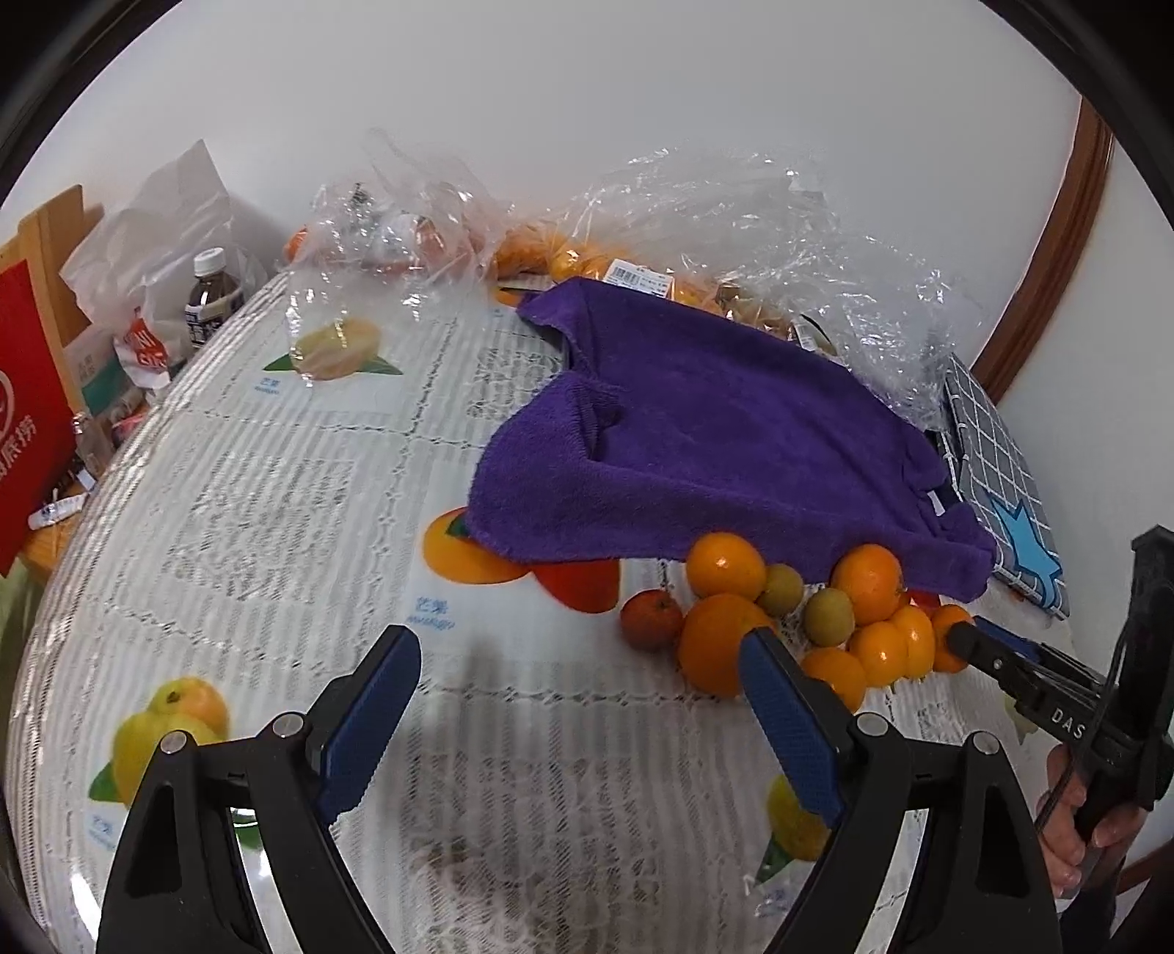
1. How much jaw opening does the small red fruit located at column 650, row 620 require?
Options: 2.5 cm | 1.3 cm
2.5 cm
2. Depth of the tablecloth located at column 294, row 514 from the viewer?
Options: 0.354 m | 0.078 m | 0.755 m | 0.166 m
0.166 m
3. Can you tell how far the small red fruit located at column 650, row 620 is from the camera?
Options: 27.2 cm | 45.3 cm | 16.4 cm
16.4 cm
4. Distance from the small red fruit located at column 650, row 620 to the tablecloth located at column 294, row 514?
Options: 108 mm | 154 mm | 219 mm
154 mm
